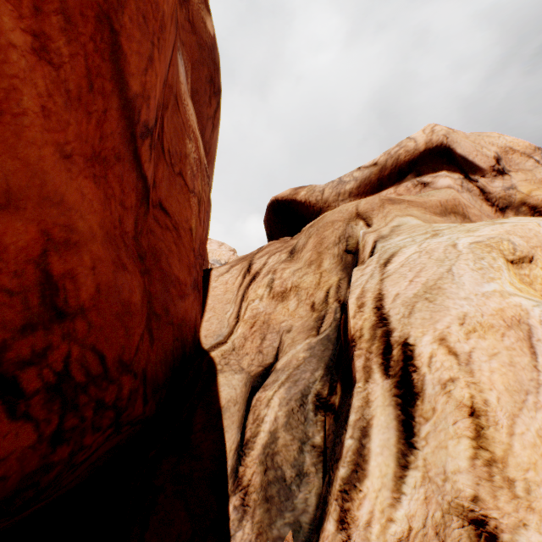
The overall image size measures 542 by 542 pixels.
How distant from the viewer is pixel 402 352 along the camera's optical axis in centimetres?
277

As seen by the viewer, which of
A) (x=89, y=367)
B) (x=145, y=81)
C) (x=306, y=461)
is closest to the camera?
(x=145, y=81)

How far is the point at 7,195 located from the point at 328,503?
139 inches

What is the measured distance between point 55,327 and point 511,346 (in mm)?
4244

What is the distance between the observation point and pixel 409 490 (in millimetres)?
2172

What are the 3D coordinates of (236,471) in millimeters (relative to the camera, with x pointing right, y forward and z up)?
(-477, 3771, -2787)

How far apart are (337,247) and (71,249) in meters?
5.02

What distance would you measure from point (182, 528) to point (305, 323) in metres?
3.49

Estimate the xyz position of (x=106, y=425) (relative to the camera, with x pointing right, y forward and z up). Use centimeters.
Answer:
(-203, 334, -191)

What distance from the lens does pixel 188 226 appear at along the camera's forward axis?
17.1 feet

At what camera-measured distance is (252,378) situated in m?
4.90

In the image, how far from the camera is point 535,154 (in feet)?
28.3

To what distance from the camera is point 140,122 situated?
2.56 meters

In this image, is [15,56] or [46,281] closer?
[15,56]

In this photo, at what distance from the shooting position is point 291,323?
561 centimetres

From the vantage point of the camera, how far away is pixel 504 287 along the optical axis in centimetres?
306

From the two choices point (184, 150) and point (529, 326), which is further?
point (184, 150)

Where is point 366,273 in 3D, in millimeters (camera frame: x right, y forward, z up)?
(1408, 4004, -44)

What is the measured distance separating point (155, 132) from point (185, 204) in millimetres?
2136

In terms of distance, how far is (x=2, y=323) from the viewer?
2.16 meters

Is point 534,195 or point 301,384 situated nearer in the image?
point 301,384

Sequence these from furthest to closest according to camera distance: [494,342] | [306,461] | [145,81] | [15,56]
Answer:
[306,461], [494,342], [145,81], [15,56]

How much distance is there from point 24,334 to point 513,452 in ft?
13.2
